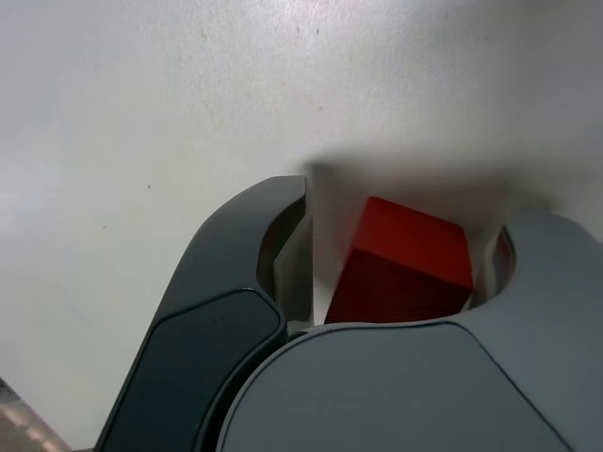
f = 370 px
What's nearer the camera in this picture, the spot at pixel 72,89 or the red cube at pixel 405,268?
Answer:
red cube at pixel 405,268
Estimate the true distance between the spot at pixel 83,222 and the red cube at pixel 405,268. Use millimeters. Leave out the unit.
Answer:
181
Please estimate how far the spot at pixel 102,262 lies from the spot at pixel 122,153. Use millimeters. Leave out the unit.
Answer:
80
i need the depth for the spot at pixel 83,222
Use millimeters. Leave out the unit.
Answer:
206
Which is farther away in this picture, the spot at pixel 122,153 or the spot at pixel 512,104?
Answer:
spot at pixel 122,153
